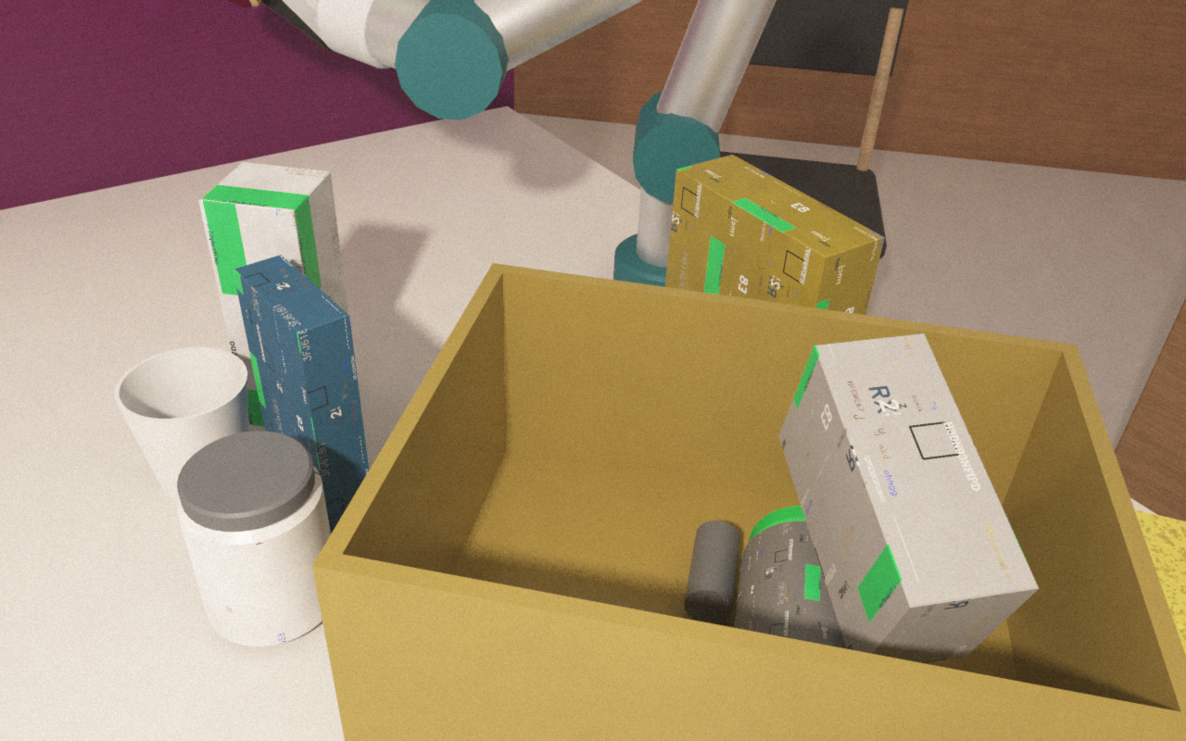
| the box at (900,503) z-depth | 48.7 centimetres |
| shallower of the cylinder at (712,572) and the cup at (180,396) | the cylinder |
| point (883,549) observed depth | 47.9 centimetres |
| point (435,719) depth (from camera) | 51.4 centimetres |
